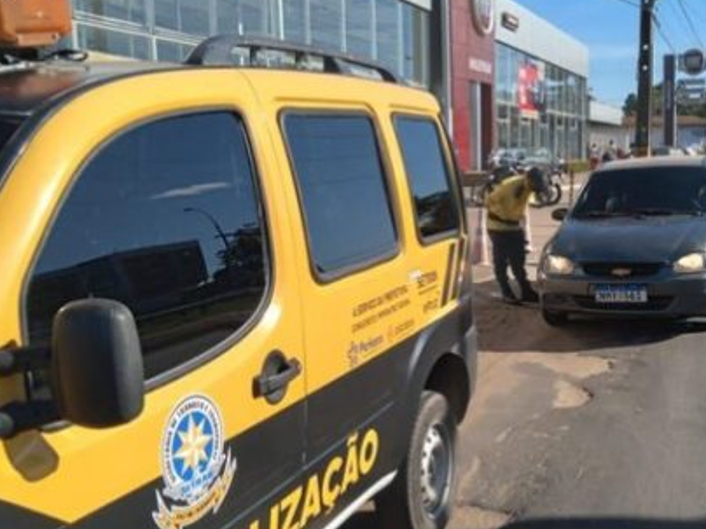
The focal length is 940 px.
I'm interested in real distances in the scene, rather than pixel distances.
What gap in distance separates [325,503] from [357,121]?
1.42 meters

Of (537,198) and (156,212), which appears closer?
(156,212)

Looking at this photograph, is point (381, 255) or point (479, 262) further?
point (479, 262)

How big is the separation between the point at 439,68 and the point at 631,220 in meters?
20.4

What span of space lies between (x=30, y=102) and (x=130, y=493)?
90cm

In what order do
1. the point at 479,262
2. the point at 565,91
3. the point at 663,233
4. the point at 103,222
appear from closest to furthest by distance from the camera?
the point at 103,222
the point at 663,233
the point at 479,262
the point at 565,91

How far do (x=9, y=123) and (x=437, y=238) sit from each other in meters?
2.38

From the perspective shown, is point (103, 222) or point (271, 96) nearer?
point (103, 222)

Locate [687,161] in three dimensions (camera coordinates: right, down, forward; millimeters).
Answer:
(3501, -1083, 9644)

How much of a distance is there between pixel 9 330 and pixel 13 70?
0.86m

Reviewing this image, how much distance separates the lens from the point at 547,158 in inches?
1459

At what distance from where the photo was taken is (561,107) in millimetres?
45642

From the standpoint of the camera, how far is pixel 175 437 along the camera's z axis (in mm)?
2286

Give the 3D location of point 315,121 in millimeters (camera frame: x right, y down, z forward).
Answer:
(-125, -486, 3234)

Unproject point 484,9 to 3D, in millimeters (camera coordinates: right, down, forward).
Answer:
(4491, -8659, 31972)

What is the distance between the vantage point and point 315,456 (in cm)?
297

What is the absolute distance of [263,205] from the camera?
111 inches

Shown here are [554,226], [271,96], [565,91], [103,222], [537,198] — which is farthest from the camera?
[565,91]

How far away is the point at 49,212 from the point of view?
2.03 meters

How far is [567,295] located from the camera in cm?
834

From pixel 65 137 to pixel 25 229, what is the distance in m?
0.26

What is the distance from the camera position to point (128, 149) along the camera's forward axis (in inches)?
92.1

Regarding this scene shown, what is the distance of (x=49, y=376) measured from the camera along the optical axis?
1.79 meters
